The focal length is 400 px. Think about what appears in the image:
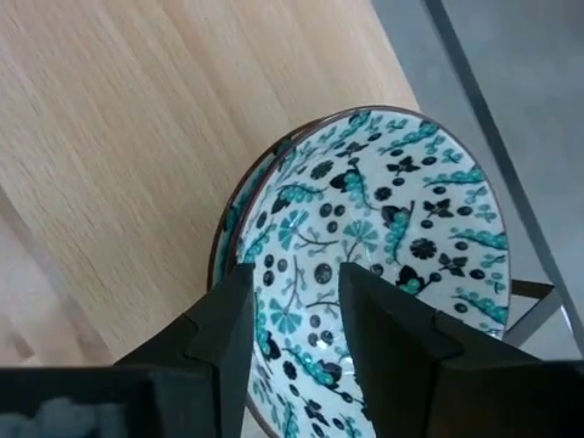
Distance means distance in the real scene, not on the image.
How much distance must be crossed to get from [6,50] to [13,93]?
0.054 ft

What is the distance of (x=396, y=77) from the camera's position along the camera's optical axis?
211 millimetres

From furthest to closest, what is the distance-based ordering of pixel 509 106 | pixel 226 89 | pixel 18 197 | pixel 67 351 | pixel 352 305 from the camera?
pixel 509 106, pixel 67 351, pixel 226 89, pixel 18 197, pixel 352 305

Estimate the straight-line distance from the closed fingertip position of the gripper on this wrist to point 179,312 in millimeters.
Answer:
82

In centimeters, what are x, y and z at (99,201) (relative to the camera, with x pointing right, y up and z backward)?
(-7.9, 0.7, -15.6)

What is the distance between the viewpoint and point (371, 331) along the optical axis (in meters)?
0.084

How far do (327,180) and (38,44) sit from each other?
0.129 meters

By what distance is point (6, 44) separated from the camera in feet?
0.469

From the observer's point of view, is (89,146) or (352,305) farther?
(89,146)

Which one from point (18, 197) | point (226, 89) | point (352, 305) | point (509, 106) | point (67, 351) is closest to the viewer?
point (352, 305)

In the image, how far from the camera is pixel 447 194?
178 millimetres

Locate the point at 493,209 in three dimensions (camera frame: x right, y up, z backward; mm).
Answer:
(86, 4, -175)

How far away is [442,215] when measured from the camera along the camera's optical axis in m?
0.181

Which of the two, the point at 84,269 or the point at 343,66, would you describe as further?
the point at 343,66

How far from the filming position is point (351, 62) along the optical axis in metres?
0.202

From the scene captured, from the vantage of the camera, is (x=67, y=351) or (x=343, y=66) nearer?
(x=343, y=66)

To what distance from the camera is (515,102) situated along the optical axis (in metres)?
1.515

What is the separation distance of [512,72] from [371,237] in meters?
1.631

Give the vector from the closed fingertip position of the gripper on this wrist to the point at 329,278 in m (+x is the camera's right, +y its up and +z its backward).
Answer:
(0.014, -0.010, -0.076)

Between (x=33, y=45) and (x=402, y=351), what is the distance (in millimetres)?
169

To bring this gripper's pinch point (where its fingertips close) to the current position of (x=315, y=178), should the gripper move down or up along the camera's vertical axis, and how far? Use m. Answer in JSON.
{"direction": "up", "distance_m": 0.035}

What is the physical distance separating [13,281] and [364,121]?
0.270m

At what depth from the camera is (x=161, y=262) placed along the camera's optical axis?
6.53 inches

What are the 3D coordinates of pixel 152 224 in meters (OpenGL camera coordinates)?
(-0.059, -0.002, -0.164)

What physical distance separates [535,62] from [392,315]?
1.841 m

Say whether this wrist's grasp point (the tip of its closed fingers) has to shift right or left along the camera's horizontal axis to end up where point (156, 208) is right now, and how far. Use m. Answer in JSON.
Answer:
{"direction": "left", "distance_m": 0.061}

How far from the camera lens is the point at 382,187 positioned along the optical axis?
0.179m
